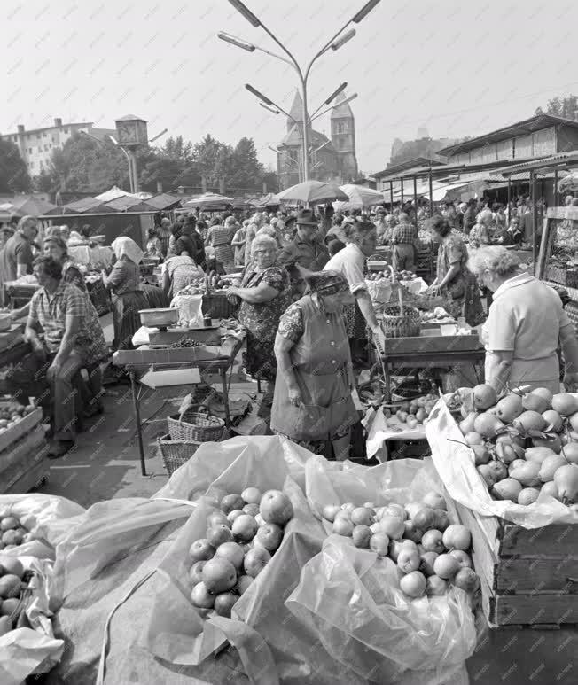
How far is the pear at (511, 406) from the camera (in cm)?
291.2
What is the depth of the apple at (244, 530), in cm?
280.3
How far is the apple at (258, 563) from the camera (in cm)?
258.6
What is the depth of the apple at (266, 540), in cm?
269.5
